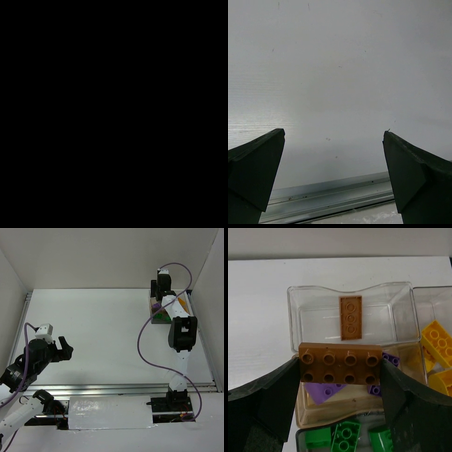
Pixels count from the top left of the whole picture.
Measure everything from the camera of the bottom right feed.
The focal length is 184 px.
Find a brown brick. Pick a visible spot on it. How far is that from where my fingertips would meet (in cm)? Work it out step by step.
Where the fingertips would meet: at (339, 362), depth ≈ 14.9 cm
Brown brick: at (340, 362), depth ≈ 13.5 cm
Ahead = object depth − fingertip depth = 13.5 − 14.9 = -1.4 cm
Right of the fingertips ≈ 0.1 cm
Down from the fingertips ≈ -0.1 cm
Distance = √(ahead² + right² + down²) = √((-1.4)² + 0.1² + (-0.1)²) = 1.4 cm
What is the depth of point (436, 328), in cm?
26.3
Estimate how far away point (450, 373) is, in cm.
26.6
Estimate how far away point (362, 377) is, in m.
0.139
